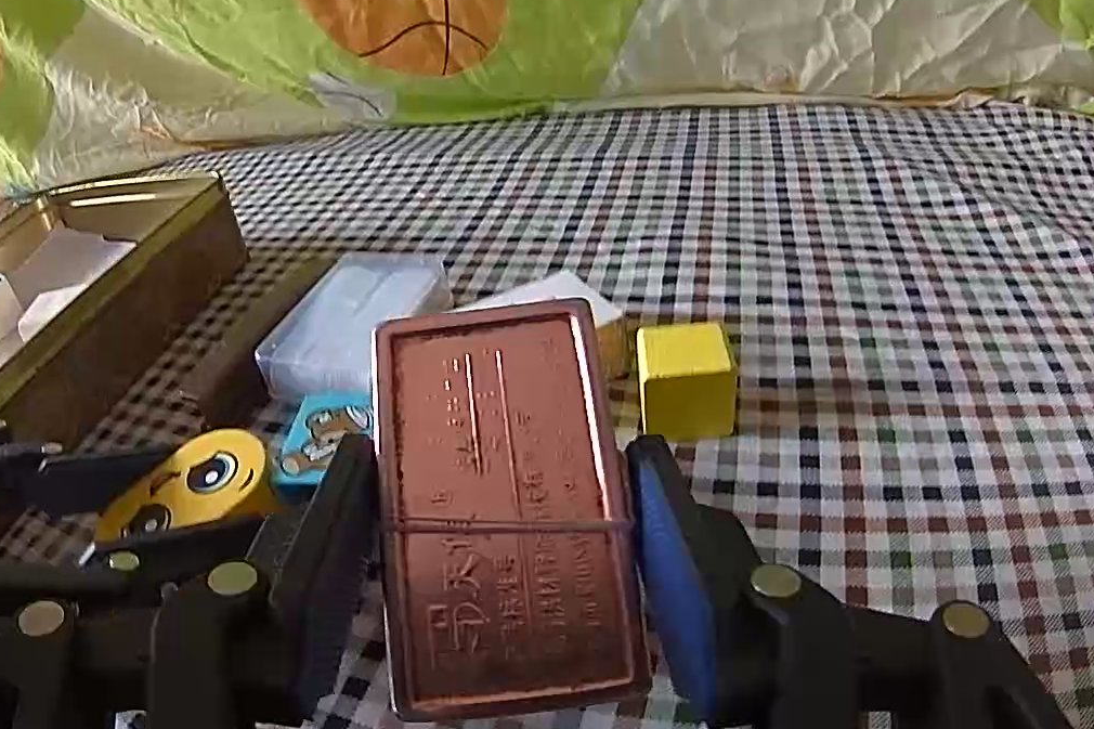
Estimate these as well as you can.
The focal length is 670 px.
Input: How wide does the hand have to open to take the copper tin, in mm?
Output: My estimate is 40 mm.
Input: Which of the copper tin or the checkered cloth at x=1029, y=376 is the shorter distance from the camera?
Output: The copper tin, it seems.
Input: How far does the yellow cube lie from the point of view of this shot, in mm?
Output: I'd say 190 mm.
